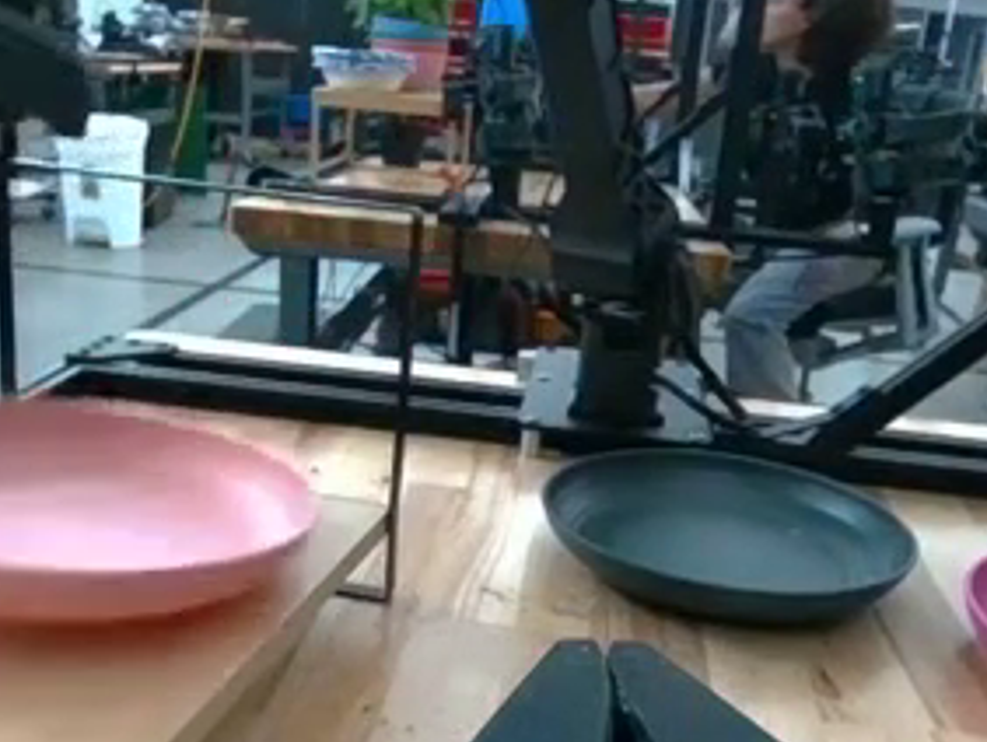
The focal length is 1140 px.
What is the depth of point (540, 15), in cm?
59.6
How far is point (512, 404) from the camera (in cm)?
82.4
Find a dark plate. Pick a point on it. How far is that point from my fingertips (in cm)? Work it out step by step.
Where the fingertips would meet: at (616, 694), depth ≈ 11.0 cm
Dark plate: at (726, 537), depth ≈ 63.6 cm
Ahead = object depth - fingertip depth = 63.6 - 11.0 = 52.6 cm
Right of the fingertips ≈ 11.0 cm
Down from the fingertips ≈ 0.4 cm
Straight-line distance = sqrt(ahead^2 + right^2 + down^2) = sqrt(52.6^2 + 11.0^2 + 0.4^2) = 53.7 cm
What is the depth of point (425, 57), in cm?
226.5
